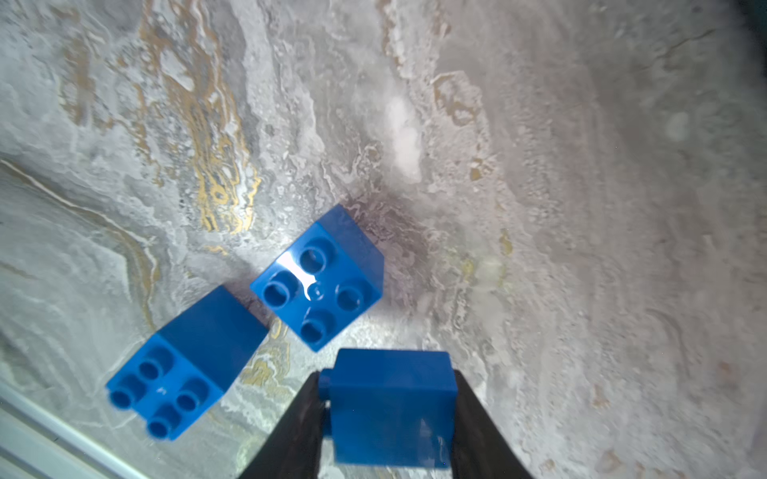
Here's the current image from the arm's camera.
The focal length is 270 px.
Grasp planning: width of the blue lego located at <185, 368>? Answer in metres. 0.031 metres
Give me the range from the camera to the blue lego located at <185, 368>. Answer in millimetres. 95 millimetres
